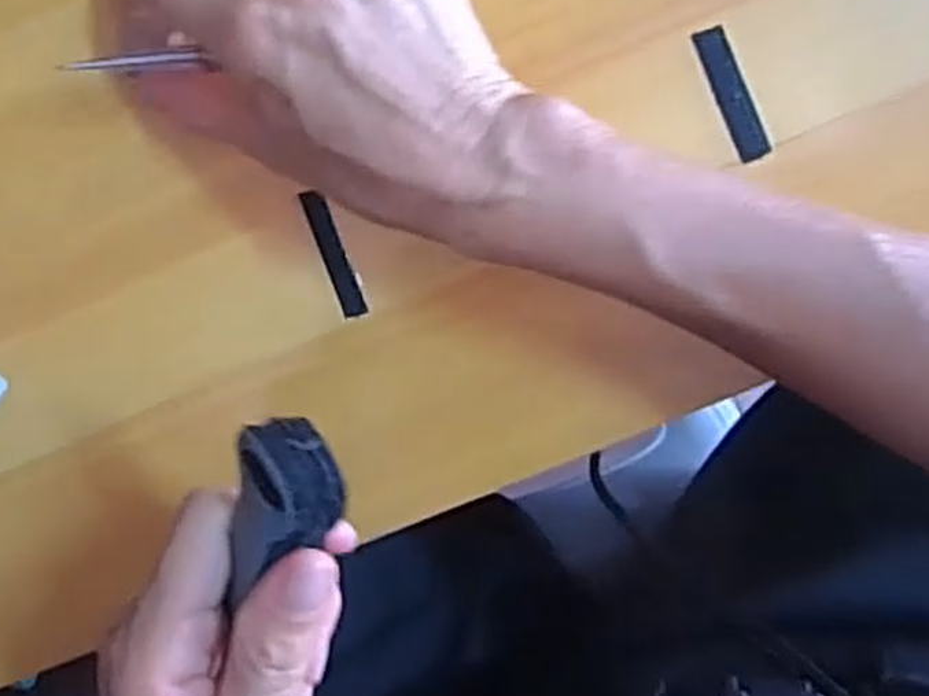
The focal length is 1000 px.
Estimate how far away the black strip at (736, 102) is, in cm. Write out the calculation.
Opposite edges: (705, 29), (758, 160)
True span ≈ 4.8 cm
Span in the image = √((758 - 705)² + (160 - 29)²) = 141 px
Depth = focal length · true span / span in the image = 1000 · 4.8 / 141 = 34.0 cm
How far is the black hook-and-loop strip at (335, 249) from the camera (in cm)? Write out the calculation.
Opposite edges: (308, 190), (359, 318)
True span ≈ 4.9 cm
Span in the image = √((359 - 308)² + (318 - 190)²) = 138 px
Depth = focal length · true span / span in the image = 1000 · 4.9 / 138 = 35.5 cm
